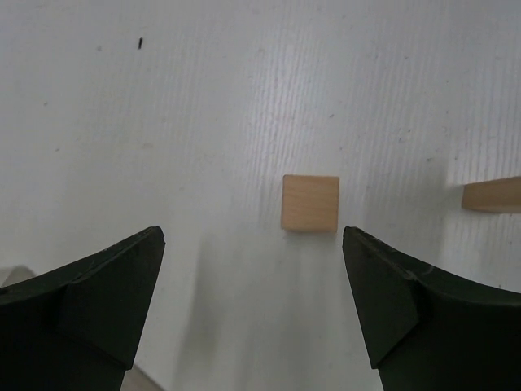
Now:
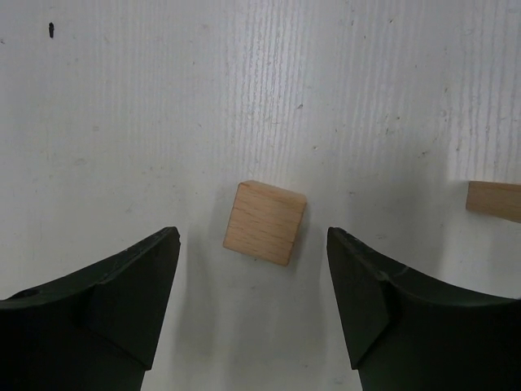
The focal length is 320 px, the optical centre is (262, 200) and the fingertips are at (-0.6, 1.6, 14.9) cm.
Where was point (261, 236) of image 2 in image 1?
[308, 211]
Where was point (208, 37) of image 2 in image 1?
[263, 58]
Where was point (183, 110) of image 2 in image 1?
[237, 111]
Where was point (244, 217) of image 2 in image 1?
[292, 200]
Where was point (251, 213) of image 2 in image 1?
[298, 196]
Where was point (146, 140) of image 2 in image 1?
[204, 132]
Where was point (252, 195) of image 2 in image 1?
[297, 182]
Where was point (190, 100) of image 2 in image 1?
[243, 104]
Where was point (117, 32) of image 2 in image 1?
[192, 48]
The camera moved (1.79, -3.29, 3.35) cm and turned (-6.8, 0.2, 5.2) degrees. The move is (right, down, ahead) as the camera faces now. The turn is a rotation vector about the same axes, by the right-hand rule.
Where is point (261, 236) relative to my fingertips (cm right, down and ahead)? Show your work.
Match in image 1: (308, 211)
Lens distortion: small
Corrected for the turn = (308, 211) rotated by (6.8, -0.2, -5.2) degrees = (306, 169)
Parallax in y = 169 - 236 = -67 px
Pixels from centre = 169 - 200 = -31 px
Depth = (focal length × move down - pixels from centre × move ahead) / parallax = (320 × (-3.29) - (-31) × 3.35) / (-67) = (-1052.8 - (-103.85)) / (-67) = -948.95 / (-67) = 14.2 cm
Right of the camera = (x - centre x) × depth / focal length = (261 - 262) × 14.2 / 320 = 0.0 cm
Down from the camera = (y - centre y) × depth / focal length = (236 - 200) × 14.2 / 320 = 1.6 cm
From the fingertips = (right, down, depth) - fingertips = (0.0, 1.6, 14.2) - (-0.6, 1.6, 14.9) = (0.6, 0.0, -0.7) cm
If I closed now, would that point be between the fingertips? yes
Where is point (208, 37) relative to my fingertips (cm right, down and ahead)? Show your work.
Match in image 1: (263, 58)
Lens distortion: small
Corrected for the turn = (263, 58) rotated by (6.8, -0.2, -5.2) degrees = (246, 10)
Parallax in x = 246 - 208 = 38 px
Pixels from centre = 246 - 262 = -16 px
Depth = (focal length × move right - pixels from centre × move ahead) / parallax = (320 × 1.79 - (-16) × 3.35) / 38 = (572.8 - (-53.6)) / 38 = 626.4 / 38 = 16.5 cm
Right of the camera = (x - centre x) × depth / focal length = (208 - 262) × 16.5 / 320 = -2.8 cm
Down from the camera = (y - centre y) × depth / focal length = (37 - 200) × 16.5 / 320 = -8.4 cm
From the fingertips = (right, down, depth) - fingertips = (-2.8, -8.4, 16.5) - (-0.6, 1.6, 14.9) = (-2.2, -10.0, 1.6) cm
If I closed now, would that point be between the fingertips? no
